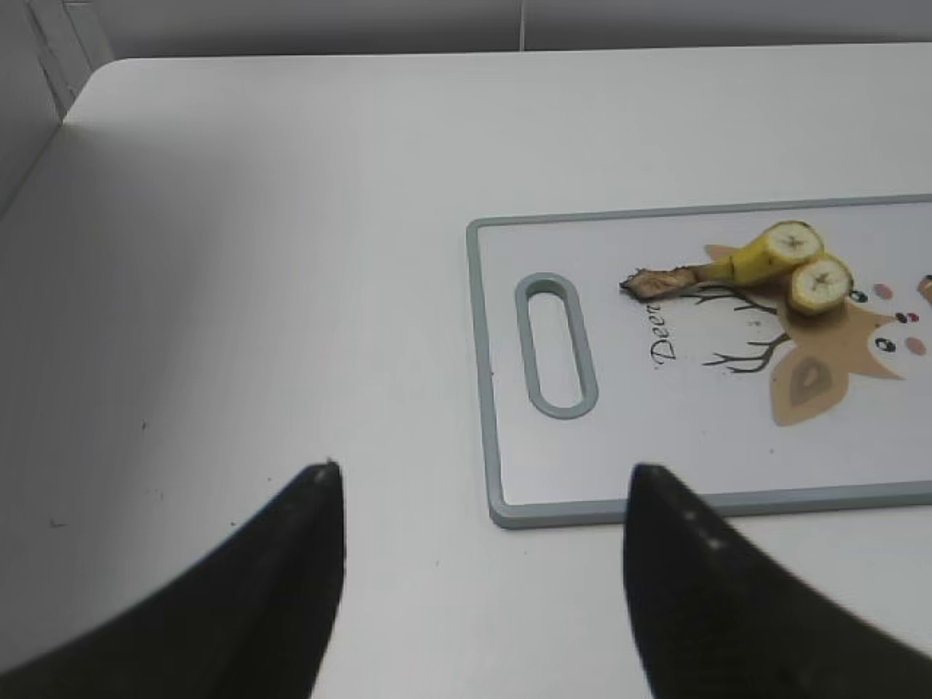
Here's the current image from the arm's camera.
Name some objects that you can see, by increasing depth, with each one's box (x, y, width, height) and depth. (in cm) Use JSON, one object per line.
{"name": "white cutting board", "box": [470, 201, 462, 326], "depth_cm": 39.3}
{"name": "cut yellow banana", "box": [788, 253, 65, 63], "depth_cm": 42.3}
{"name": "cut yellow banana", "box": [695, 221, 129, 66], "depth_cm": 43.0}

